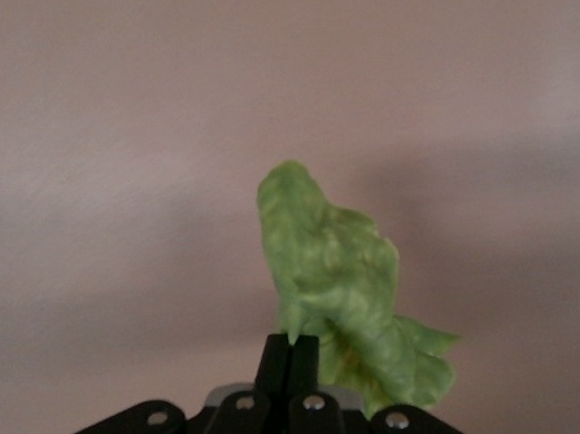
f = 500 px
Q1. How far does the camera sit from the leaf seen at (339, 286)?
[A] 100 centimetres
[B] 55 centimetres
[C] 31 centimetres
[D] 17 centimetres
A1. D

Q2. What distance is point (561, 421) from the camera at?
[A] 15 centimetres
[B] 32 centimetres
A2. B

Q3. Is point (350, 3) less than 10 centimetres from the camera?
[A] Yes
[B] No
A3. B

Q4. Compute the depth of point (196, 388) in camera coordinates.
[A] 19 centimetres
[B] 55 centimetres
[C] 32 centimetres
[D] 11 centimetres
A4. C

